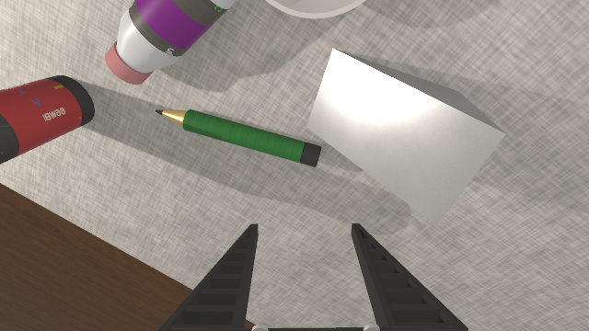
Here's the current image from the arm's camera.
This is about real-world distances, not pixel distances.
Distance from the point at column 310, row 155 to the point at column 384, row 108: 71 mm
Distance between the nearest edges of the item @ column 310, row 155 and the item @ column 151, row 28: 26 mm
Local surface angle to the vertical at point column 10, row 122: 1 degree
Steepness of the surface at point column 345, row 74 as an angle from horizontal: 39 degrees
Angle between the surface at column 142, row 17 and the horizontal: 16 degrees
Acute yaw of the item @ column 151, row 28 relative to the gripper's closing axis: 38 degrees
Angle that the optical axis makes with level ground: 59 degrees
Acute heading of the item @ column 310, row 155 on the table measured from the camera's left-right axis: 13 degrees
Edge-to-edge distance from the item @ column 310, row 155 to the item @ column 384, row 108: 9 mm
